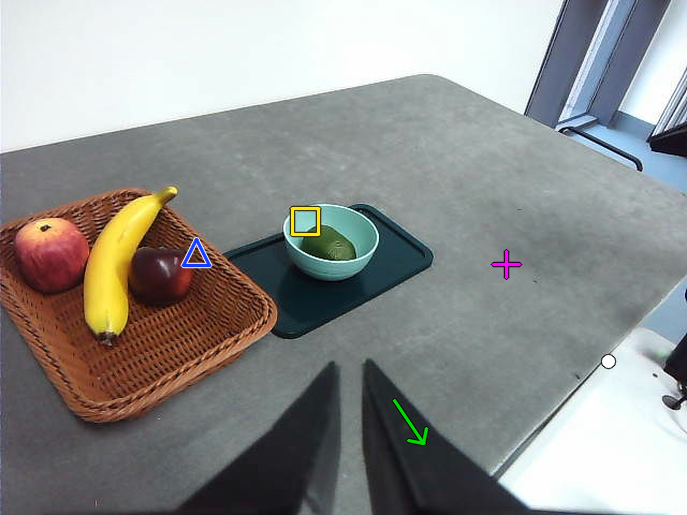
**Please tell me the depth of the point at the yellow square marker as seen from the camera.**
64.8 centimeters

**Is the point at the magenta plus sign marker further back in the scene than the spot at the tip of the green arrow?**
yes

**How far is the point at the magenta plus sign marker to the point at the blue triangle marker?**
43.1 centimeters

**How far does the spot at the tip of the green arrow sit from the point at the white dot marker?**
60.6 centimeters

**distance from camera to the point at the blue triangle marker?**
55.1 centimeters

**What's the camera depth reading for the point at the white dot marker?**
59.9 centimeters

